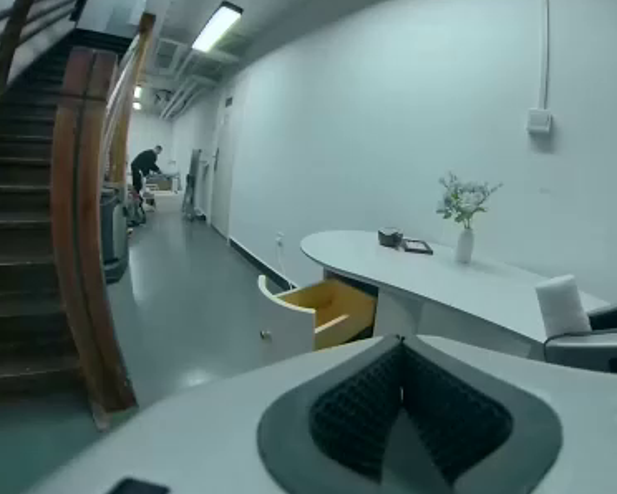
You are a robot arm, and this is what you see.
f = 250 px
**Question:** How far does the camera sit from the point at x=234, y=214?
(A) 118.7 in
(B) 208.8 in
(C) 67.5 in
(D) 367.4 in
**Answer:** A

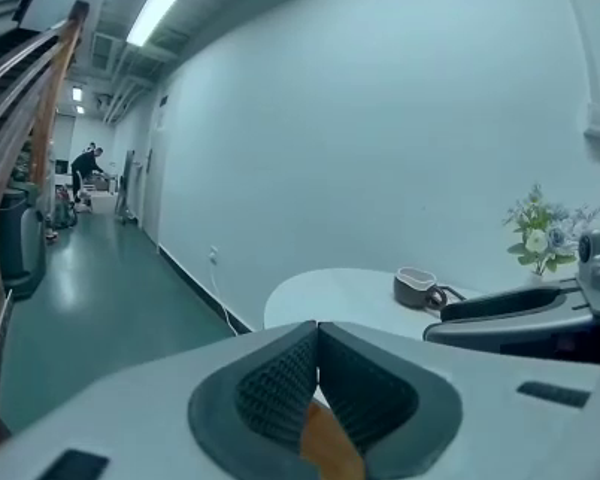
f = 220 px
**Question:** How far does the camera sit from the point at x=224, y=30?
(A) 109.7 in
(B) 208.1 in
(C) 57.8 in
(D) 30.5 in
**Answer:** C

